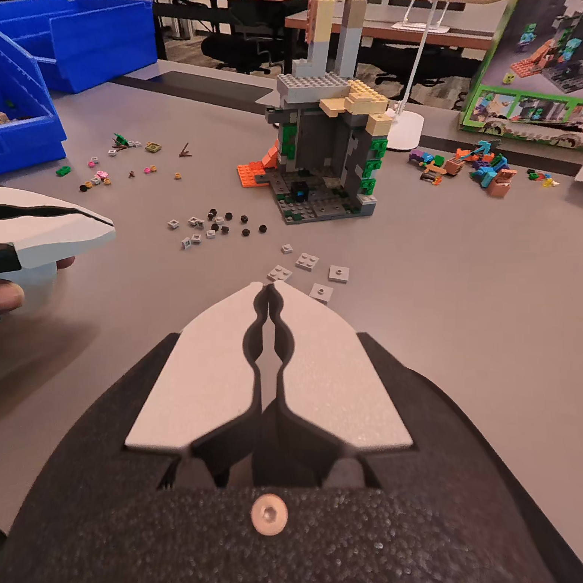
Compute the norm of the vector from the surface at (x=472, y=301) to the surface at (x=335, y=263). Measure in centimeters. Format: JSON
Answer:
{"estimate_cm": 11.6}
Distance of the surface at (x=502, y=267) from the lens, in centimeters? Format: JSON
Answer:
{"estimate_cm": 29.3}
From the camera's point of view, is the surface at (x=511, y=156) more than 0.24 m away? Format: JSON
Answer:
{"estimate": true}
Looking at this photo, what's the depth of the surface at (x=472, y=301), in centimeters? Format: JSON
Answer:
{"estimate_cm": 26.0}
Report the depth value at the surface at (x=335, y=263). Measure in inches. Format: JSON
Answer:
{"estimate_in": 11.0}
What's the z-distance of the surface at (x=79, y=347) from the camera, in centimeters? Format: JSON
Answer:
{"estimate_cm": 19.8}
